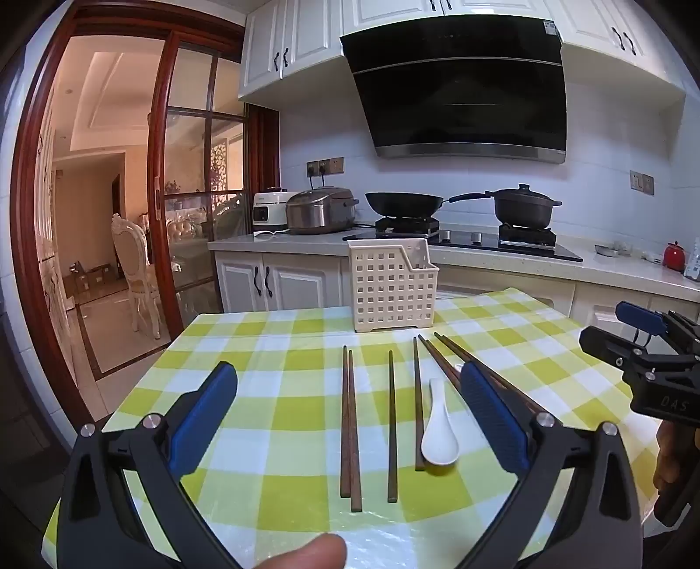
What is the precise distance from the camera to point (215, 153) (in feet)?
4.40

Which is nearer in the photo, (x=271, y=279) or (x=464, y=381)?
(x=464, y=381)

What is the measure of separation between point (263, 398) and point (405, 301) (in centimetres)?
27.2

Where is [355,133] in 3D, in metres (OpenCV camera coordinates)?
(0.038, -0.857, 1.322)

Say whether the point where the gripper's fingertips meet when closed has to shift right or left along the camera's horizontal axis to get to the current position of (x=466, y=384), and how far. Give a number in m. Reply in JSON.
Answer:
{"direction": "right", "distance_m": 0.049}

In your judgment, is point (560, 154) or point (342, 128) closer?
point (560, 154)

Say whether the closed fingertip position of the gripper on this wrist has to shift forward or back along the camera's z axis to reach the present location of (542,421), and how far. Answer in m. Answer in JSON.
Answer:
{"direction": "back", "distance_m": 0.071}

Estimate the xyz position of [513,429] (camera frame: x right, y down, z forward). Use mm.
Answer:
(50, 43, 62)

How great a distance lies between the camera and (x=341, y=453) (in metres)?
0.21

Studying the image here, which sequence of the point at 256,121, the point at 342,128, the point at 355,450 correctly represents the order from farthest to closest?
the point at 256,121 > the point at 342,128 > the point at 355,450

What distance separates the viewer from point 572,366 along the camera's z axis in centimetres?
29.0

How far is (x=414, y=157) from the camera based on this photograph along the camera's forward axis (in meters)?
1.21

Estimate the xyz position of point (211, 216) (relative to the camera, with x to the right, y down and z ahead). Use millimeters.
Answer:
(-814, -425, 1417)

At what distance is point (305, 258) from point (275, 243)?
5.59 inches

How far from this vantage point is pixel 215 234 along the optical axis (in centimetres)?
145.9

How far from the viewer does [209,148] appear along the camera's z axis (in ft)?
4.22

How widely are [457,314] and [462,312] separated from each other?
0.02 metres

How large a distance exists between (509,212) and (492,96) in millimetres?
508

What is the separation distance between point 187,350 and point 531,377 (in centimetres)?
53.6

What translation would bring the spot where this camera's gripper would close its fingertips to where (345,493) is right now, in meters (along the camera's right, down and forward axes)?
(-0.002, 0.128, 0.039)

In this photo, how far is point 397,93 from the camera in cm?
92.5

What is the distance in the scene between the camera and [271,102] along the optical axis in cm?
132.3

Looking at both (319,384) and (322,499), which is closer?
(322,499)

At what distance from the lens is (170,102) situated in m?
0.95

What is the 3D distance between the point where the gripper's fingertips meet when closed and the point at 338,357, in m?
0.26

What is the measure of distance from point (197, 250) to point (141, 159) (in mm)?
3926

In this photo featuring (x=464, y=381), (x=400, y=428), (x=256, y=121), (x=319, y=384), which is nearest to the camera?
(x=464, y=381)
